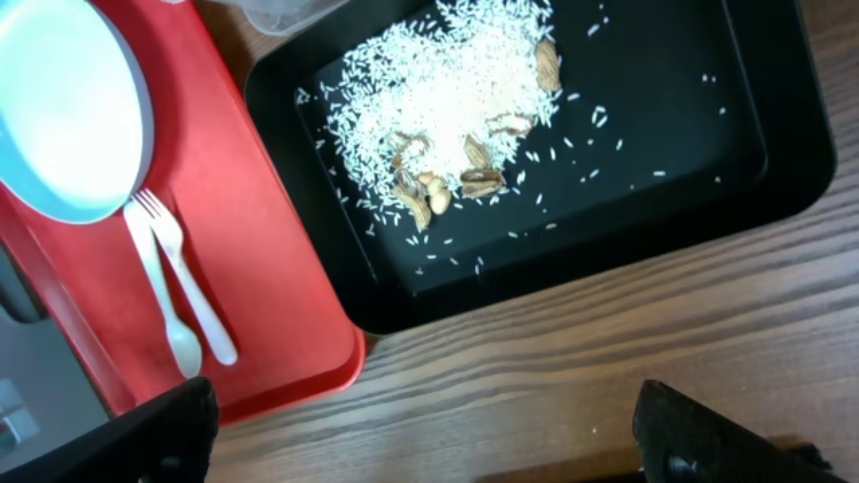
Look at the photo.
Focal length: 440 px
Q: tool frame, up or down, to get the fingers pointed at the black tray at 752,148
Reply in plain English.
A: In the gripper frame, pointing straight at the black tray at 752,148 requires the gripper to move up.
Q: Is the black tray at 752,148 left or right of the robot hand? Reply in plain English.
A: The black tray at 752,148 is positioned to the gripper's right.
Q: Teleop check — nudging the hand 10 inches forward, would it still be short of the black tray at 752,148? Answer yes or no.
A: no
